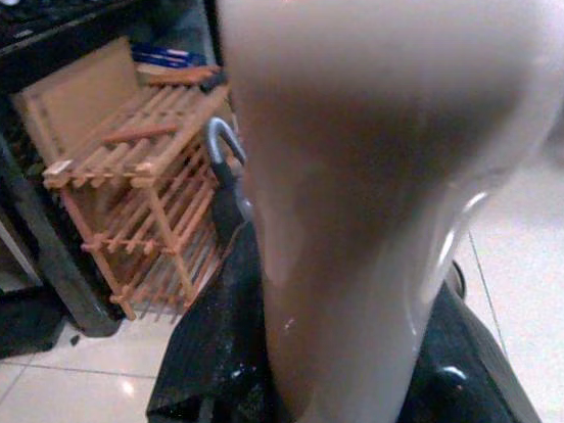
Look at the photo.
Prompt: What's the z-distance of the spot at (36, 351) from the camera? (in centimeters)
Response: ~99.7 cm

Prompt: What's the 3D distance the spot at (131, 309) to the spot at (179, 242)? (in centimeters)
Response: ~28.5 cm

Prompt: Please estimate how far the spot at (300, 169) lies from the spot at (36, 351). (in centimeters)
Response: ~116.3 cm

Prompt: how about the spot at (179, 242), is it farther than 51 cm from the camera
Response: yep

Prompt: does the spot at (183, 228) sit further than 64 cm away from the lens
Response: yep

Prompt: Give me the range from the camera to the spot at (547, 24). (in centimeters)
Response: ~5.0 cm

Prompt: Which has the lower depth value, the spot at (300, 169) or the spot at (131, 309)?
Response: the spot at (300, 169)

